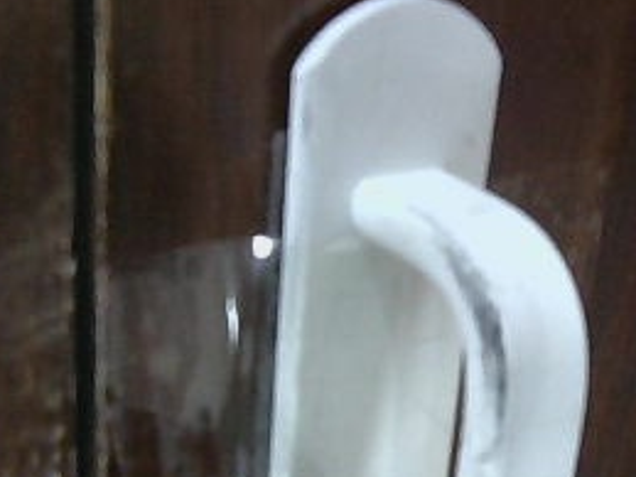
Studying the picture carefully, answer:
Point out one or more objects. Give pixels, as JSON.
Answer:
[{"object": "handle", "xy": [457, 463]}]

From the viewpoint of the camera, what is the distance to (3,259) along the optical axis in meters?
0.125

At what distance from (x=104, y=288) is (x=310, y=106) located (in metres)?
0.030

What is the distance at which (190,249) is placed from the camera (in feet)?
0.441

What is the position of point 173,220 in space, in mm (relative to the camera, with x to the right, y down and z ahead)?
(-16, -2, 132)

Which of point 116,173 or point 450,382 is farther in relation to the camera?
point 450,382

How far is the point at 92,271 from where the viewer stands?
13.0cm

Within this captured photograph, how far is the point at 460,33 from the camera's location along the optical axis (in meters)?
0.138

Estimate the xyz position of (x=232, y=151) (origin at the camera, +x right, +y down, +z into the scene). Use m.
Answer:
(-0.009, -0.010, 0.133)

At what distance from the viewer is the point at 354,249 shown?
0.455 ft

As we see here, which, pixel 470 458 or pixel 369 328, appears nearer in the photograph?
pixel 470 458

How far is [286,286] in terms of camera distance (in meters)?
0.138

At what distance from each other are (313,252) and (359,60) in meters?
0.023

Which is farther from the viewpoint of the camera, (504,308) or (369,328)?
(369,328)

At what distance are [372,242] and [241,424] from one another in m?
0.029

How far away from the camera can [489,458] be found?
0.121m

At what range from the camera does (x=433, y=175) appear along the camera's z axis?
13.8cm
